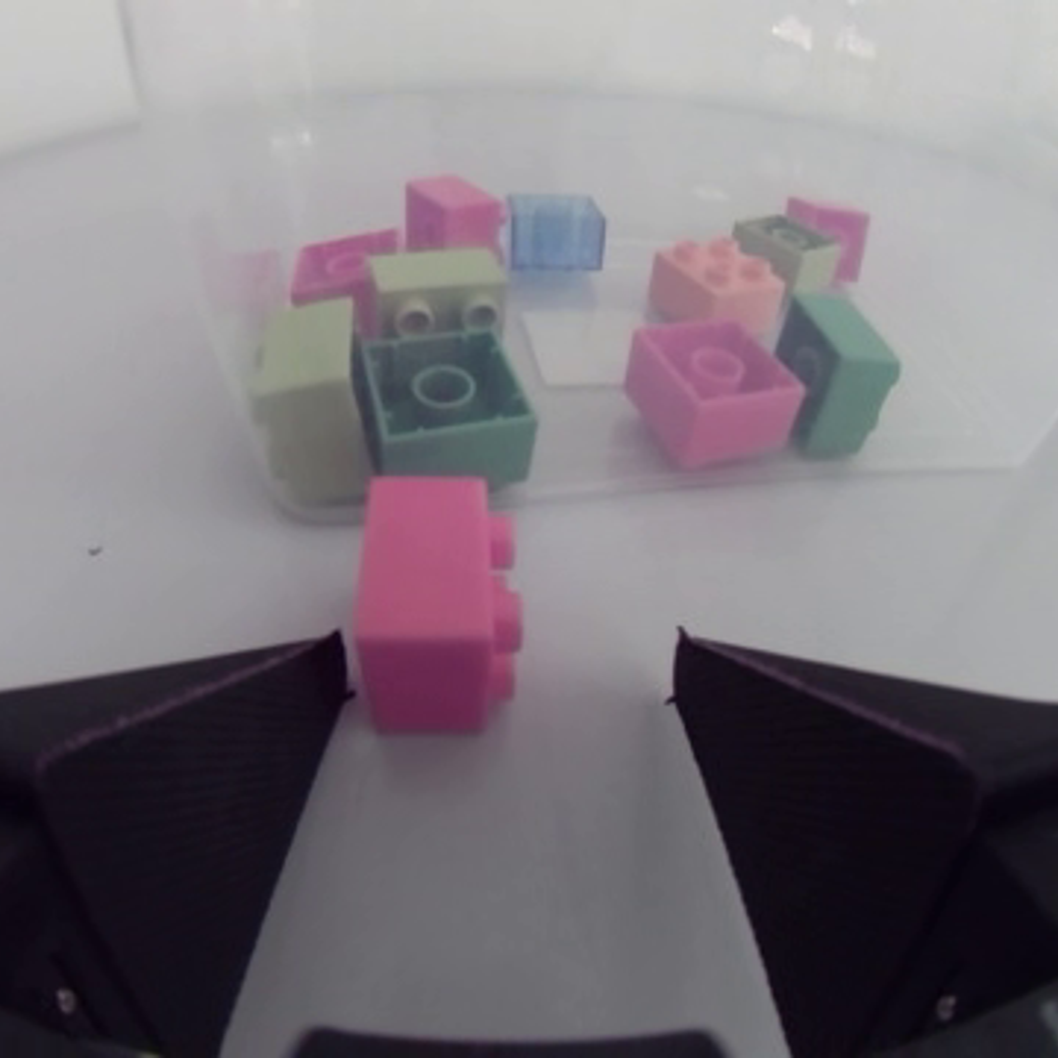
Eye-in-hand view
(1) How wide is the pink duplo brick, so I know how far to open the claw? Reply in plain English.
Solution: Probably around 2.3 centimeters.
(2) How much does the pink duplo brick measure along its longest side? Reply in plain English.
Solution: It's 4.3 centimeters long.
